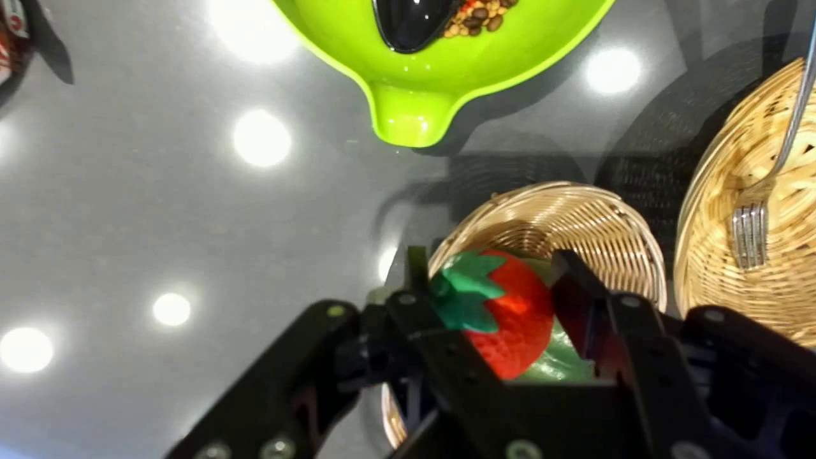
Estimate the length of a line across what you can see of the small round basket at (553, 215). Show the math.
Physical span ≈ 12.7 cm
Edge pixels: (461, 222), (661, 253)
Span in pixels = √((661 − 461)² + (253 − 222)²) = 202 px
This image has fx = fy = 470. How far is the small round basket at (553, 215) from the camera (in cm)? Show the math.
Distance from the camera = focal length × physical span / span in pixels = 470 × 12.7 / 202 = 29.5 cm
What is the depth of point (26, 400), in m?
0.344
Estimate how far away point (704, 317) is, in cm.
11.7
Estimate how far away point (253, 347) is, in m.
0.343
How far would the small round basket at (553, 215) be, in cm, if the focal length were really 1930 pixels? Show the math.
Distance from the camera = focal length × physical span / span in pixels = 1930 × 12.7 / 202 = 121.3 cm
